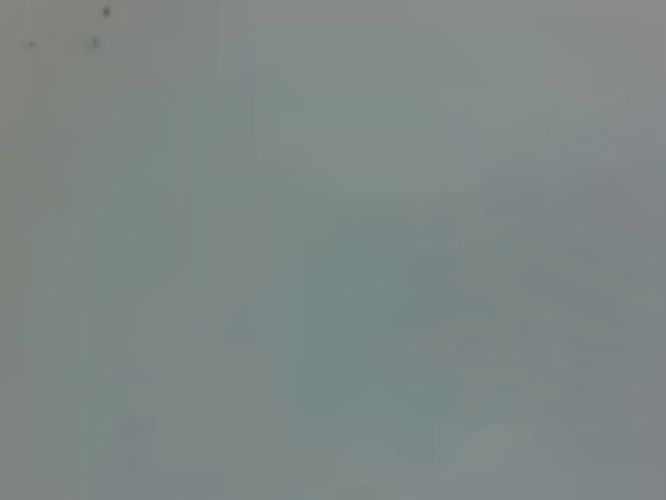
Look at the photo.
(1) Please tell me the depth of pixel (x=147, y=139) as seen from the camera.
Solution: Approximately 18.6 inches
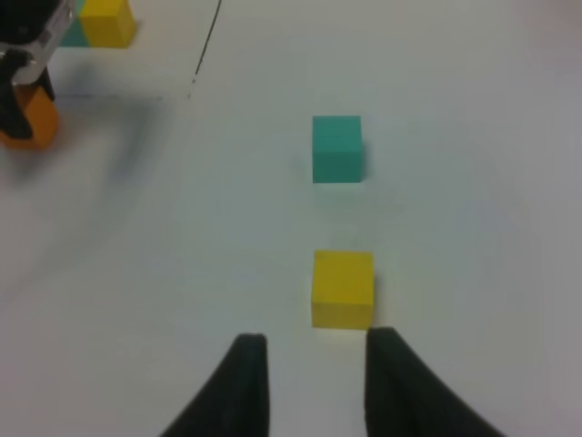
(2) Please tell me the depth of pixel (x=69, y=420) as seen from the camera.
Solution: Approximately 12.9 inches
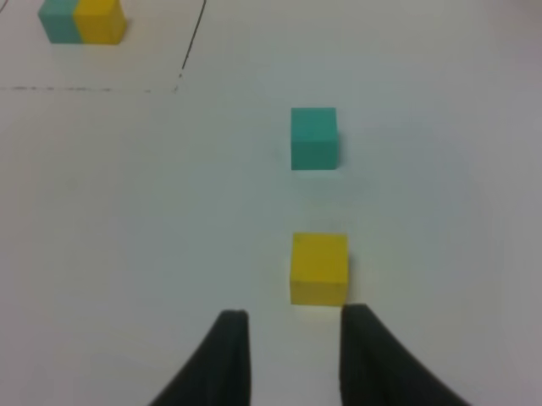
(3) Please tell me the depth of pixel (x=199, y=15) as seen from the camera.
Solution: Approximately 23.0 inches
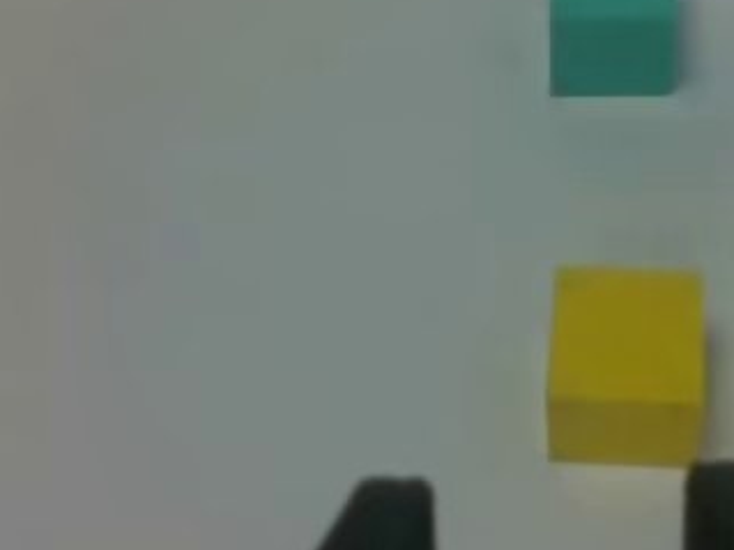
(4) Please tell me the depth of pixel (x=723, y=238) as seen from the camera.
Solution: Approximately 15.4 inches
